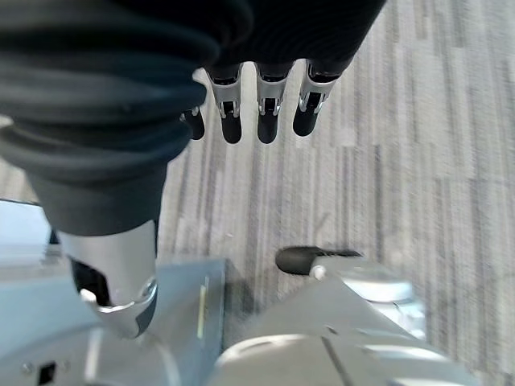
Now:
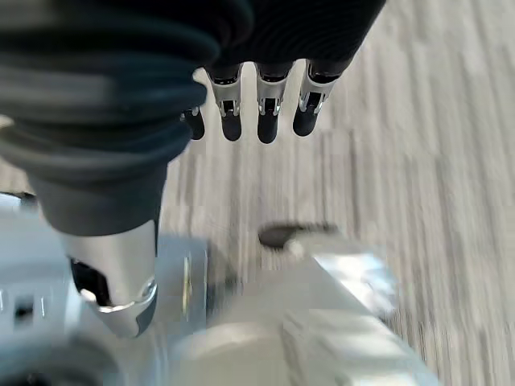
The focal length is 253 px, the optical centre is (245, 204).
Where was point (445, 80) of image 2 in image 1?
[485, 90]
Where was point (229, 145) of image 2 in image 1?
[248, 162]
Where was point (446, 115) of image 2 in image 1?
[485, 130]
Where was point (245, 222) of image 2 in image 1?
[261, 240]
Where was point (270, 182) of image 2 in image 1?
[289, 201]
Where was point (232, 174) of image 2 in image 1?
[251, 191]
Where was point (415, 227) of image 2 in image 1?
[445, 253]
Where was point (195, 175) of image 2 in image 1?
[214, 191]
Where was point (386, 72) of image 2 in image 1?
[418, 83]
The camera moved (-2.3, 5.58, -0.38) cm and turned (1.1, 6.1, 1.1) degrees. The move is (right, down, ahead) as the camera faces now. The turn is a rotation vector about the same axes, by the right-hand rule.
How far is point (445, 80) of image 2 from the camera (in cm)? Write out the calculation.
Same point in image 1: (485, 90)
Lens distortion: small
Corrected for the turn = (485, 90) rotated by (-1.1, -6.1, -1.1) degrees = (435, 101)
Shift in y = 101 - 80 = 21 px
Pixels from centre = 101 - 204 = -103 px
Depth = (focal length * move down - pixels from centre * move ahead) / shift = (253 * 5.58 - (-103) * (-0.38)) / 21 = (1411.74 - 39.14) / 21 = 1372.6 / 21 = 65.4 cm
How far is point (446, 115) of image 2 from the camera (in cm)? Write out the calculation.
Same point in image 1: (485, 130)
Lens distortion: small
Corrected for the turn = (485, 130) rotated by (-1.1, -6.1, -1.1) degrees = (436, 137)
Shift in y = 137 - 115 = 22 px
Pixels from centre = 137 - 204 = -67 px
Depth = (focal length * move down - pixels from centre * move ahead) / shift = (253 * 5.58 - (-67) * (-0.38)) / 22 = (1411.74 - 25.46) / 22 = 1386.28 / 22 = 63.0 cm
